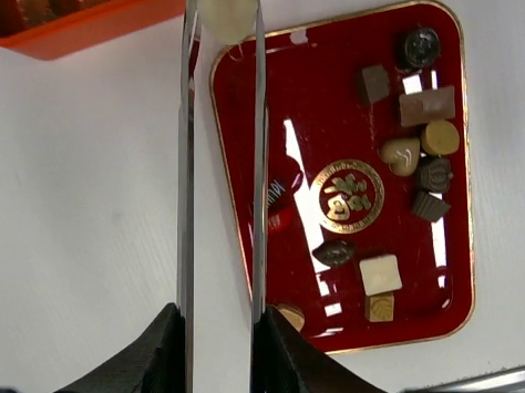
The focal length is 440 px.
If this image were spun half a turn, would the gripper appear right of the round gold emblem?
Yes.
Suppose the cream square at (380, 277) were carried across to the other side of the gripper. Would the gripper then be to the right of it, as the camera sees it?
Yes.
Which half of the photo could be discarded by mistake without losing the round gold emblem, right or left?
Left.
